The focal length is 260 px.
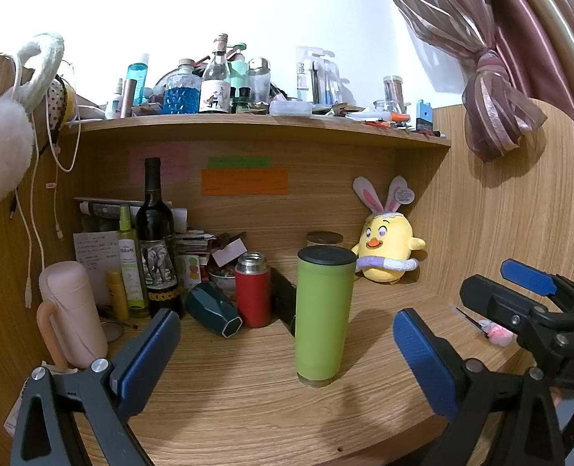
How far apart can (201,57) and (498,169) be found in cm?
70.0

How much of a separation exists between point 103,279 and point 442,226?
73.8cm

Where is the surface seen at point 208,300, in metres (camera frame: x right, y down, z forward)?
(-0.131, 0.111, 0.401)

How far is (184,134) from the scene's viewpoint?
43.2cm

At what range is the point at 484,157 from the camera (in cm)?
34.1

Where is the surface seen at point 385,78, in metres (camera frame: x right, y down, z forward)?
(0.266, -0.422, 0.569)

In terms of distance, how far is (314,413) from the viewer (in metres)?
0.247

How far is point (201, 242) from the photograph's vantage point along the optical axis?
18.88 inches

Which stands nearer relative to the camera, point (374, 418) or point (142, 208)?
point (374, 418)

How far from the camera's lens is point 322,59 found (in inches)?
20.52

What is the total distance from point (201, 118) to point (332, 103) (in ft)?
1.191

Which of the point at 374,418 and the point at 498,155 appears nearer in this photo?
the point at 374,418

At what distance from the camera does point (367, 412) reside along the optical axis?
0.243 metres

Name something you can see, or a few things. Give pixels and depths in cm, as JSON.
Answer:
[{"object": "pink mug", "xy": [74, 318], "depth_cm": 23.8}, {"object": "tall green cup", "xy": [321, 314], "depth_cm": 26.6}, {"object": "wine bottle", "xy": [155, 243], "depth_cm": 38.0}, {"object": "red flask", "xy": [252, 289], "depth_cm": 41.0}, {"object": "cluttered shelf", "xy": [245, 124], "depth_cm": 36.7}, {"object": "wooden desk", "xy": [245, 406], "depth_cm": 25.6}]

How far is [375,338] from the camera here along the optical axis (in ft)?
1.302

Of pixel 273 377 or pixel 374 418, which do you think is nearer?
pixel 374 418

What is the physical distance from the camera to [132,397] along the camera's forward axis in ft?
0.194

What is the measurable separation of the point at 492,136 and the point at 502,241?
0.203 m
